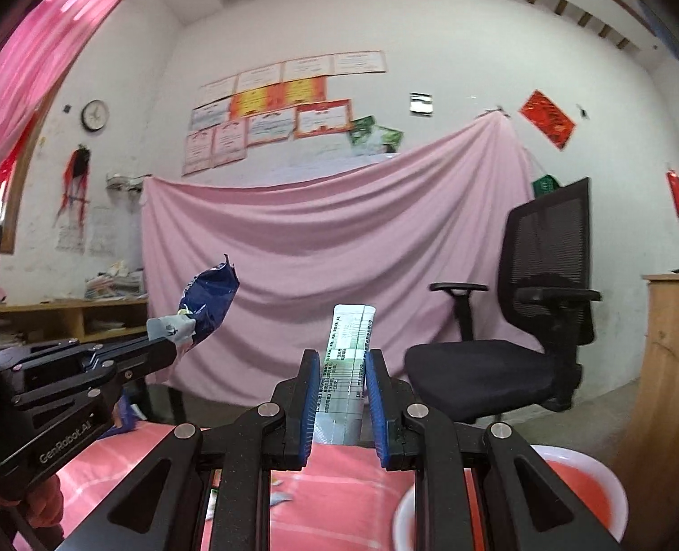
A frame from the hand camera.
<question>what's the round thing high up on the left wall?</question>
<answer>It's a wall clock.</answer>
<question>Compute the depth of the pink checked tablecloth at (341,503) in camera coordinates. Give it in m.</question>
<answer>~0.222m</answer>
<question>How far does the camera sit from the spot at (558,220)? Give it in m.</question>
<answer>~0.614m</answer>
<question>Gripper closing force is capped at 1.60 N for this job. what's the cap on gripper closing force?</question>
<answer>The closing force is capped at 1.60 N.</answer>
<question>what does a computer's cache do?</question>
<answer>It keeps recently or often used data close by so it can be fetched faster.</answer>
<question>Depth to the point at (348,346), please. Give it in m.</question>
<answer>~0.132m</answer>
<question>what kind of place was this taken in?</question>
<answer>A room with white walls</answer>
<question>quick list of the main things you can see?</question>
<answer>Office chair, wall clock, certificates, pink drape, grippers, basin</answer>
